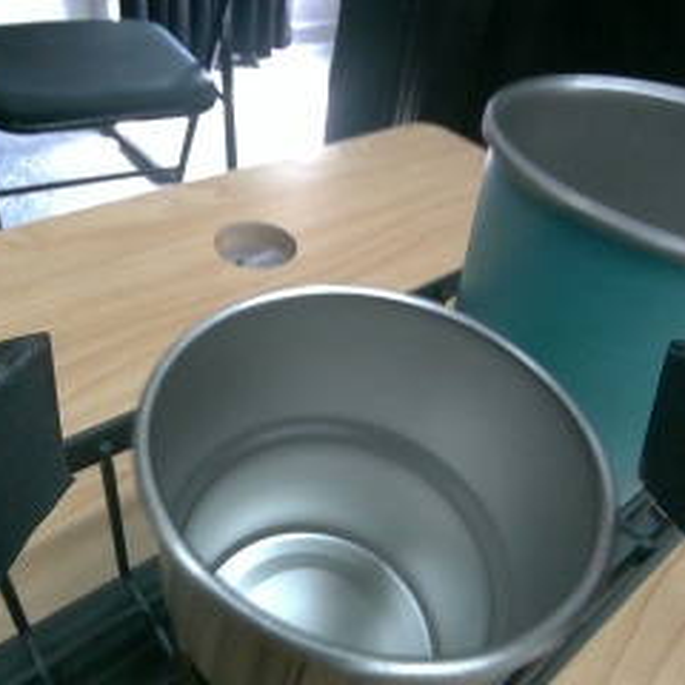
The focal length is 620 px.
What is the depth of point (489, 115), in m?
0.14
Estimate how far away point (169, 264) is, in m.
0.35
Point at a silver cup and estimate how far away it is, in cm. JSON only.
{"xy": [412, 406], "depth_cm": 14.3}
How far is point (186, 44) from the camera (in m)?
2.05
